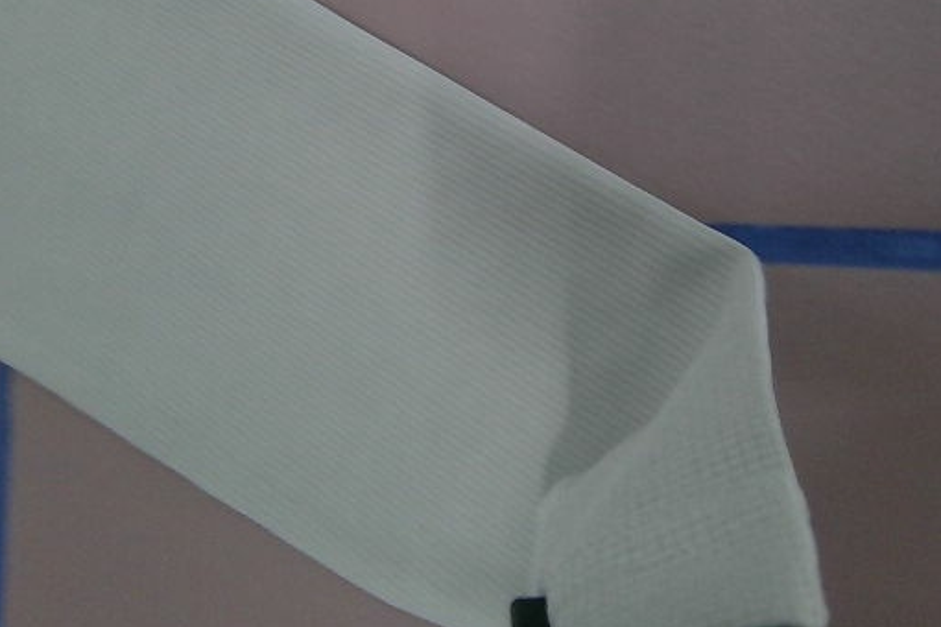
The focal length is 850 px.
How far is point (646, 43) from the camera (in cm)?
23.3
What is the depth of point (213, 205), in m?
0.266
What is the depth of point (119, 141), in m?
0.278
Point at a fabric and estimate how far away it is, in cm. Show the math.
Position in the image: (451, 356)
Opposite edges: (186, 474), (430, 70)
Size in pixels = sqrt((430 - 186)^2 + (474 - 70)^2) = 472 px
Real size: about 14.6 cm
Depth = focal length * real size / size in pixels = 850 * 14.6 / 472 = 26.3 cm
